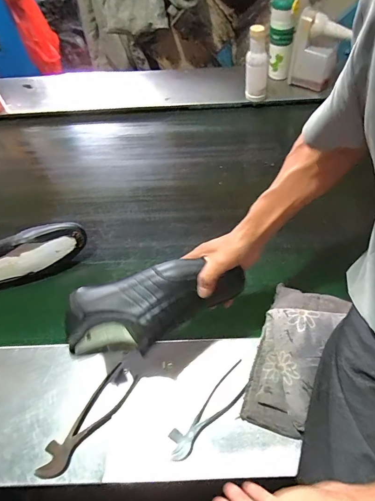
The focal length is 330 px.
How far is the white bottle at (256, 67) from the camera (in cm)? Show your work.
Edge pixels: (256, 24), (256, 102)
Real size ≈ 23.6 cm
Size in the image = 102 - 24 = 78 px
Distance from the camera = focal length × real size / size in the image = 330 × 23.6 / 78 = 99.8 cm
